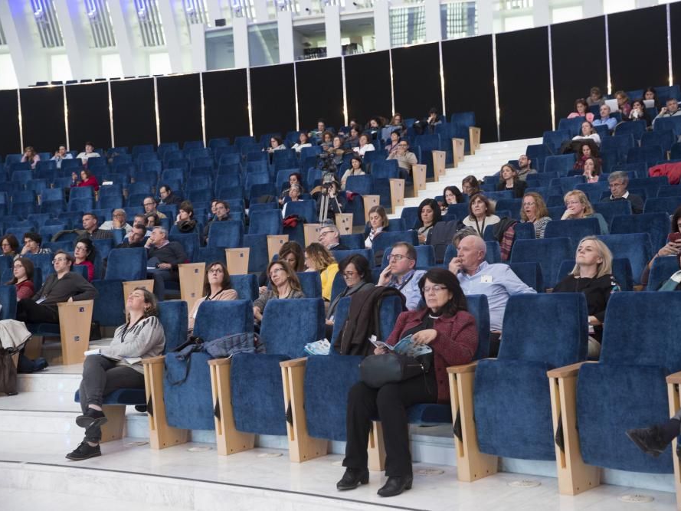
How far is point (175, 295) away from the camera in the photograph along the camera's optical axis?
6685 mm

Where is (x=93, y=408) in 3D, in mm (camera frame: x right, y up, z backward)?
(-1119, -695, -4128)

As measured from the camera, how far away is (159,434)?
4.25 metres

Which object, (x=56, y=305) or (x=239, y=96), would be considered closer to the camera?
(x=56, y=305)

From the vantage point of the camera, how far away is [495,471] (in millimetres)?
3417

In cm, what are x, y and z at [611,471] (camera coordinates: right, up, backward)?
(94, -75, -314)

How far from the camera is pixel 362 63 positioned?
42.9 feet

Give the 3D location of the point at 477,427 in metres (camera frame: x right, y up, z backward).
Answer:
(0.50, -0.62, -3.27)

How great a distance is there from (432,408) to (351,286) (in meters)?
1.06

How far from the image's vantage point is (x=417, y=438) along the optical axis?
366 centimetres

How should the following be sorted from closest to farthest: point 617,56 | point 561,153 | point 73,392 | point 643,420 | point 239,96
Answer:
point 643,420, point 73,392, point 561,153, point 617,56, point 239,96

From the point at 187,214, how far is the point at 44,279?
152cm

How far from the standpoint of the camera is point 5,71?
15.6 metres

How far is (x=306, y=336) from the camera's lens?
396cm

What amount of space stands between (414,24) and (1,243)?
7768 millimetres

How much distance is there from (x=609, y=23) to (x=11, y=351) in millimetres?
8690

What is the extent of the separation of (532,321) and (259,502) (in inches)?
47.7

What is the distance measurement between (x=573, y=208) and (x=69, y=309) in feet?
10.3

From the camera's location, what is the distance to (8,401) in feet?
17.0

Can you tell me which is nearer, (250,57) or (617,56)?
(617,56)

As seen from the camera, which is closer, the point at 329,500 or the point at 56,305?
the point at 329,500

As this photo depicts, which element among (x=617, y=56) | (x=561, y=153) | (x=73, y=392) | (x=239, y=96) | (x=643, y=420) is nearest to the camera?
(x=643, y=420)

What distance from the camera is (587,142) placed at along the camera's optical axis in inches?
301
